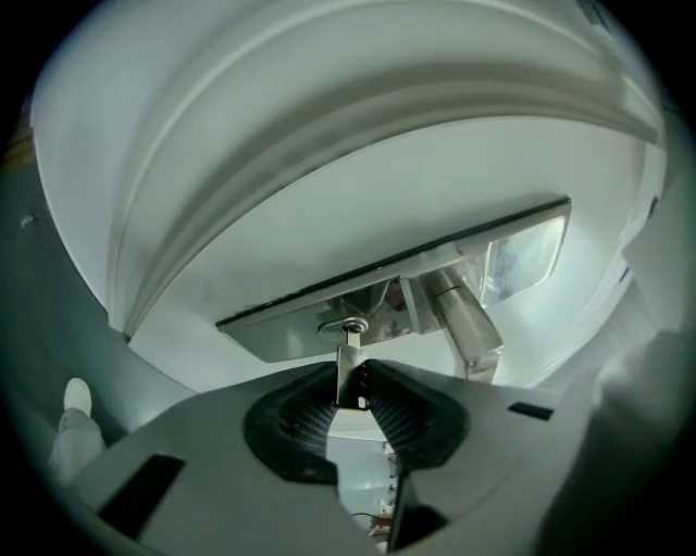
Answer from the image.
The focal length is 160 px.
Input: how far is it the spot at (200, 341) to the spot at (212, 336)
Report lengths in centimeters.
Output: Close to 4.0 centimeters.
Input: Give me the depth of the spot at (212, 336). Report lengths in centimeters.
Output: Depth: 18.2 centimeters.
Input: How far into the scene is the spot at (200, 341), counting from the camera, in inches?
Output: It's 7.5 inches away.
